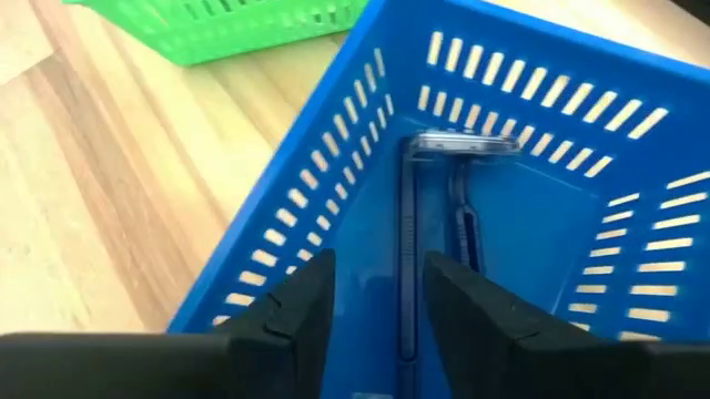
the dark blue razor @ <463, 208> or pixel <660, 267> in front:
pixel <660, 267>
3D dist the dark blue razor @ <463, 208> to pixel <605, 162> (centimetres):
5.2
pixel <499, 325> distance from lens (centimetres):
6.3
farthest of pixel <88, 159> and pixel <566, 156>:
pixel <88, 159>
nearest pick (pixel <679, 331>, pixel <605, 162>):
pixel <679, 331>
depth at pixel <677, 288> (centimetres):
8.9
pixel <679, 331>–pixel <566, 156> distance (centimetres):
7.1
